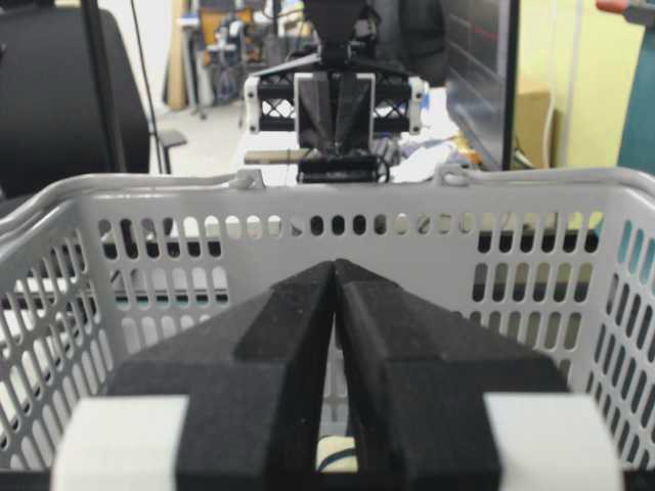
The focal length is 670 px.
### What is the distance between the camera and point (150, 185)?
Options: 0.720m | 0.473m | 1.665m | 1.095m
0.473m

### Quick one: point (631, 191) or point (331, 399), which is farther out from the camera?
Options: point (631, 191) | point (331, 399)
point (331, 399)

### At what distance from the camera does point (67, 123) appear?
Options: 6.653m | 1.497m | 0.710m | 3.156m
1.497m

